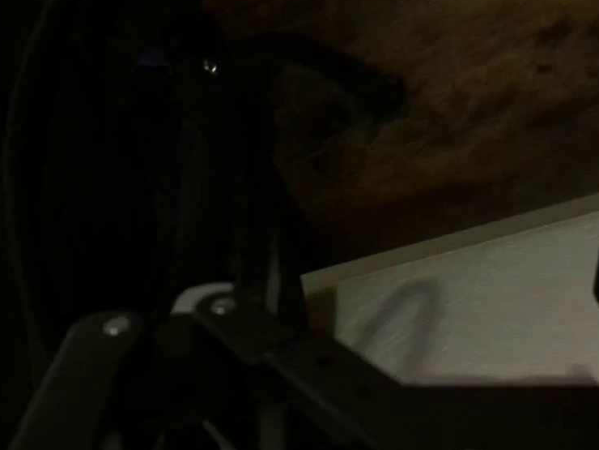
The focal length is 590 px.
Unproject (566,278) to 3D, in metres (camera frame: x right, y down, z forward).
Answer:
(0.177, 0.036, 0.388)

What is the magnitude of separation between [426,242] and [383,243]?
0.036 meters

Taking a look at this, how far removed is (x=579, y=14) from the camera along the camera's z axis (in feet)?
1.187

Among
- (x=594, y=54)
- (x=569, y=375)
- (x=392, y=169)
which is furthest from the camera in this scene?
(x=392, y=169)

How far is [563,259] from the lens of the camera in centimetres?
40.3

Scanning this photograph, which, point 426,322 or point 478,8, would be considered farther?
point 426,322

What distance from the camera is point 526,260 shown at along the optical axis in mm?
427

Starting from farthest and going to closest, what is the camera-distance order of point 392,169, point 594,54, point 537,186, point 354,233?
point 354,233 → point 392,169 → point 537,186 → point 594,54

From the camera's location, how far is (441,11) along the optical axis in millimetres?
393

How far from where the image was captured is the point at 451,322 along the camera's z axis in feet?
1.384

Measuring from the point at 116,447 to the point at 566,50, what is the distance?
378mm

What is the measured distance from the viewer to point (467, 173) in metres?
0.434

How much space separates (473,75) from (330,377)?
1.173ft

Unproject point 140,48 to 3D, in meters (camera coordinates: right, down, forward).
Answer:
(-0.080, -0.089, 0.302)

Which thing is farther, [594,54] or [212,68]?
[594,54]

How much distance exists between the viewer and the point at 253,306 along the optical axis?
118 millimetres

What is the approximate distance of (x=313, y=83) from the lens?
0.452 m

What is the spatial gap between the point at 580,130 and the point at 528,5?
0.296ft

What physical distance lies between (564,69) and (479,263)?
0.509ft

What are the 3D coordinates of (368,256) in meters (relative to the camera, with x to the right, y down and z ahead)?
(0.059, 0.027, 0.502)

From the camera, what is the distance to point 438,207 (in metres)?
0.455

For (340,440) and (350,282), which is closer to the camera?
(340,440)

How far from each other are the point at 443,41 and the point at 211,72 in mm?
184
